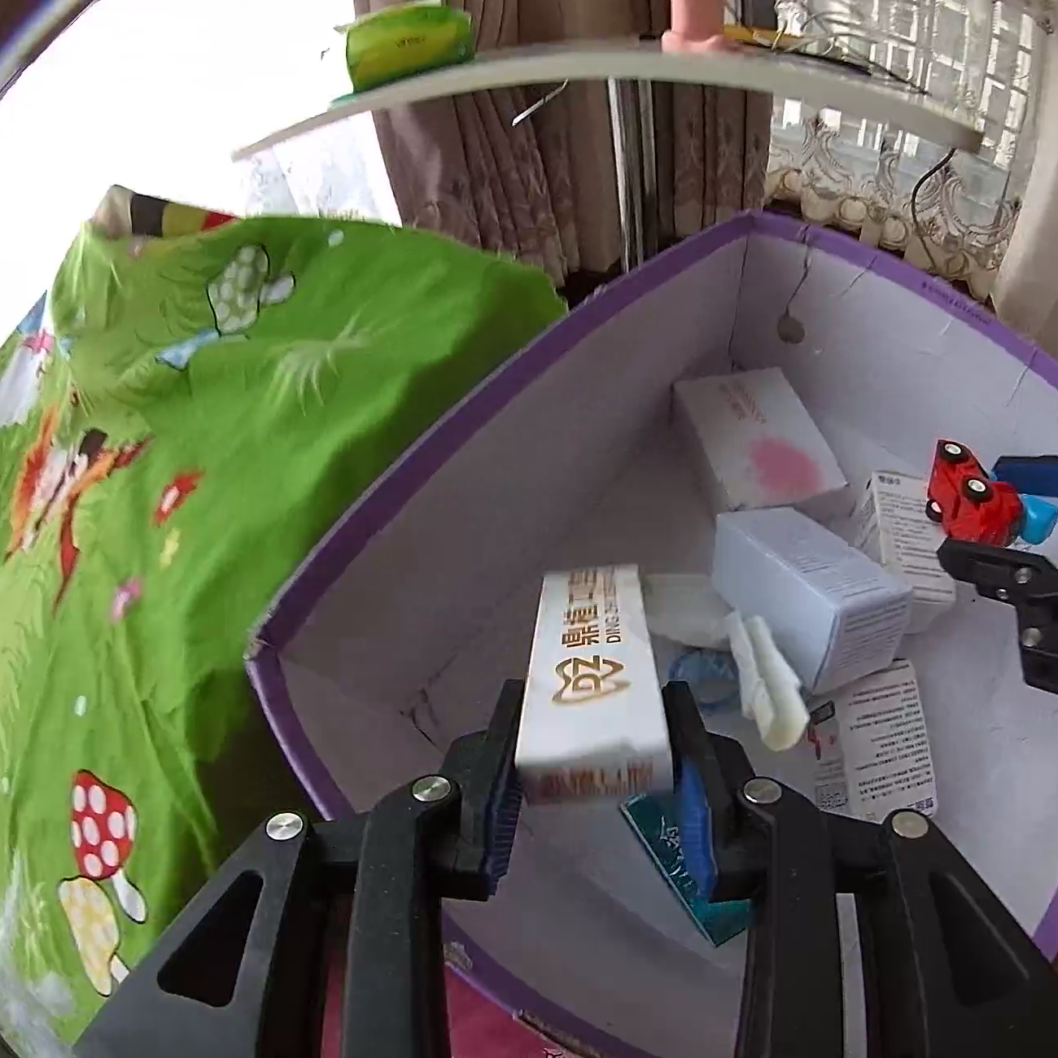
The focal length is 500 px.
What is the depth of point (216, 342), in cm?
18.5
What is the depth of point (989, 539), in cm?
14.9
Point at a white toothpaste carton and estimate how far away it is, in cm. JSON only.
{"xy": [593, 729], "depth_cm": 9.6}
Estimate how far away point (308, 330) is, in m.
0.20
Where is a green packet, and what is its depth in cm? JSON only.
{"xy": [648, 813], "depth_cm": 16.3}
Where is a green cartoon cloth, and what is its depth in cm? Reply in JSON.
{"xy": [177, 424], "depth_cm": 19.0}
